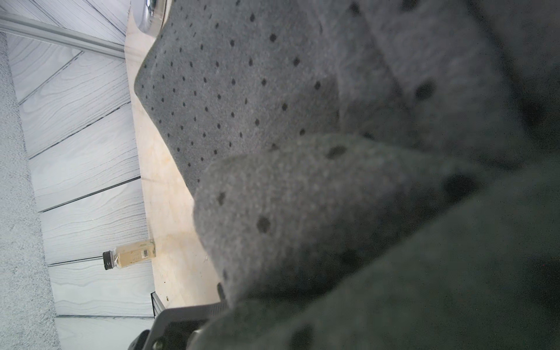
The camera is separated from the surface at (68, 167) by 52 centimetres.
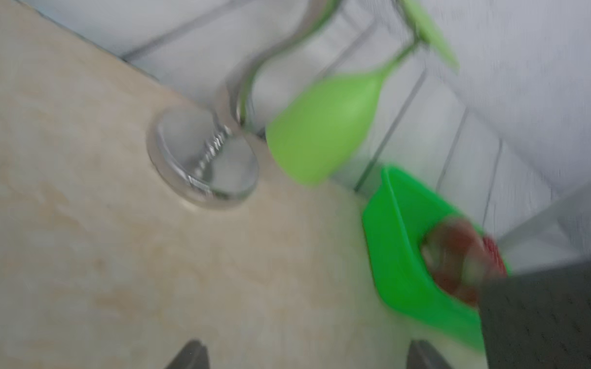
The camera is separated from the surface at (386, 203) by 55 centimetres.
